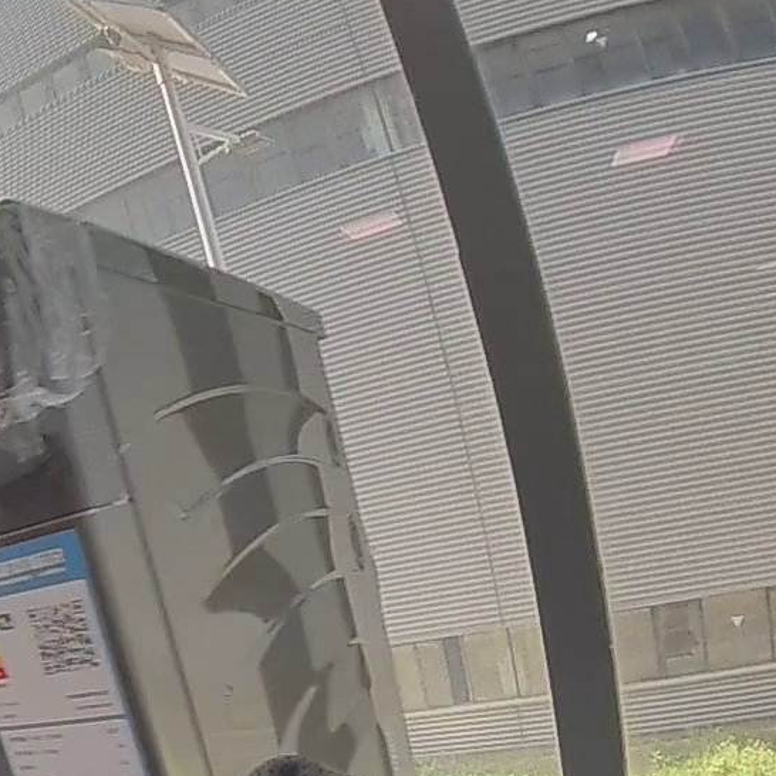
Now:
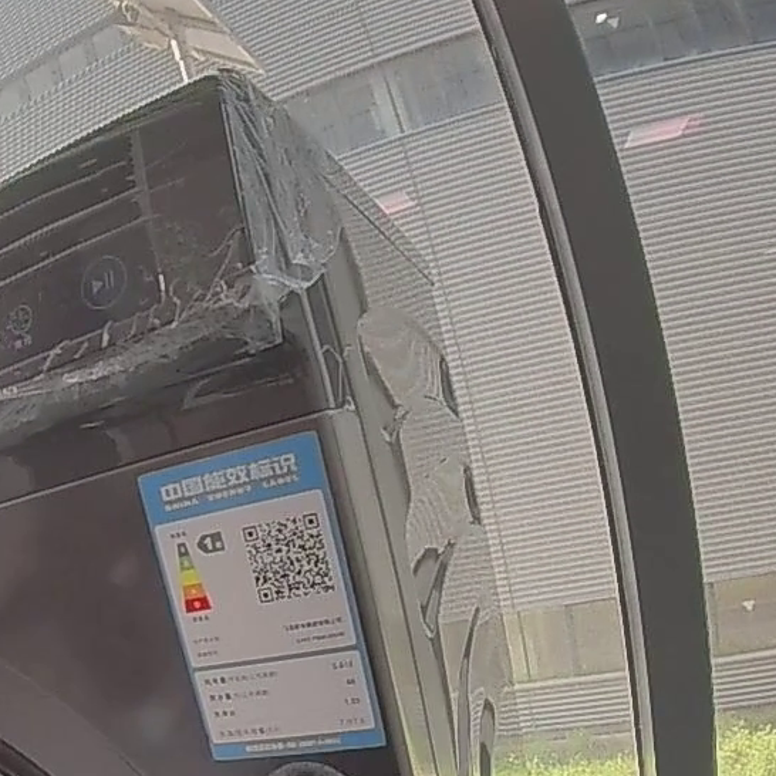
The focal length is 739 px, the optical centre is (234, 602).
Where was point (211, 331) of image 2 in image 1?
out of view
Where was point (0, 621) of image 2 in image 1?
out of view
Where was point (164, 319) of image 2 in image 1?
out of view
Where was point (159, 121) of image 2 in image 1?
out of view
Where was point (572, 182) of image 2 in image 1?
[474, 228]
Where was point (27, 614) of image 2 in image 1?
out of view
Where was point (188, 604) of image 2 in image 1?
out of view
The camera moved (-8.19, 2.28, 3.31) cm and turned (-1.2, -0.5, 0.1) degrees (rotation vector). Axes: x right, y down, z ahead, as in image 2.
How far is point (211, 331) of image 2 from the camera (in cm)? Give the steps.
Same point in image 1: out of view, so can't triangulate
Depth by eye ~ 22.7 cm
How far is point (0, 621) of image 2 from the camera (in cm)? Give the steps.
Same point in image 1: out of view, so can't triangulate
Depth by eye ~ 30.5 cm
